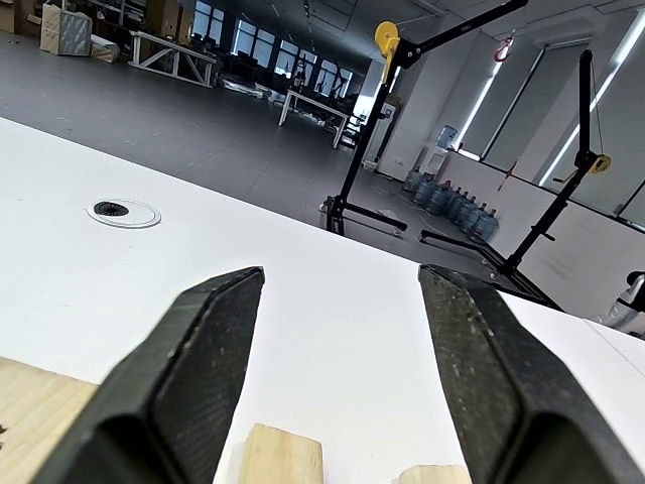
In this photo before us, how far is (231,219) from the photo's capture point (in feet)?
1.255

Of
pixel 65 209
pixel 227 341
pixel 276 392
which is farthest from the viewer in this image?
pixel 65 209

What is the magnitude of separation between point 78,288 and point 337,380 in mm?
192

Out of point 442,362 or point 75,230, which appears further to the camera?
point 75,230

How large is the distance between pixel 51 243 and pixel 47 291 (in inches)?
2.36

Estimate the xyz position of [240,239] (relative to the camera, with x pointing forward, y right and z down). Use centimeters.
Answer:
(34.7, -10.7, -2.0)

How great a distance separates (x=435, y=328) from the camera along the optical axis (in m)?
0.088

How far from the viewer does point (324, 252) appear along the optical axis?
397 millimetres

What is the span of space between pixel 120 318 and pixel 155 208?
17.4 cm

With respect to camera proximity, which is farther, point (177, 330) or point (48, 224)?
point (48, 224)

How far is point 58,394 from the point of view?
0.129 m

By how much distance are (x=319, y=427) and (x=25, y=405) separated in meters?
0.141

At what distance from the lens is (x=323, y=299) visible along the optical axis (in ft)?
1.007

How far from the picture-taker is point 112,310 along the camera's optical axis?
0.206 meters

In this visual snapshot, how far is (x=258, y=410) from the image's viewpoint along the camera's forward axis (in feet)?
0.602

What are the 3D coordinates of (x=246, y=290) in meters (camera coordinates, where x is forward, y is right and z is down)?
(0.087, -0.025, 0.010)

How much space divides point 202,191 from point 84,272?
0.221 metres

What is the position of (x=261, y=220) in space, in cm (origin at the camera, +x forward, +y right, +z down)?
(41.2, -9.8, -4.9)

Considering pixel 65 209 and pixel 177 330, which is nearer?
pixel 177 330

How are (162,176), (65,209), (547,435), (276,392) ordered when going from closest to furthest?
(547,435)
(276,392)
(65,209)
(162,176)

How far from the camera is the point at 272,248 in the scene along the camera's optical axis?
1.176 ft

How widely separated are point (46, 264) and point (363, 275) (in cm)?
29.2

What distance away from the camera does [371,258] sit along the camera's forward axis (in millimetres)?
435
